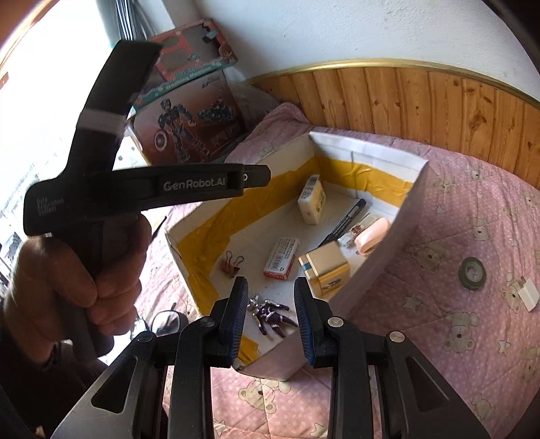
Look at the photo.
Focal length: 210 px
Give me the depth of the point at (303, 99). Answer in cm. Around 62.1 cm.
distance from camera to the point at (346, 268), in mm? Around 232 mm.
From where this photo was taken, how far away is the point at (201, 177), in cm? Around 9.2 cm.
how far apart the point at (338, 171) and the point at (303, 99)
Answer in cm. Around 44.4 cm.
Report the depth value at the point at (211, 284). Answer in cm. Around 32.2 cm.
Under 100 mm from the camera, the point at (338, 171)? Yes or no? No.
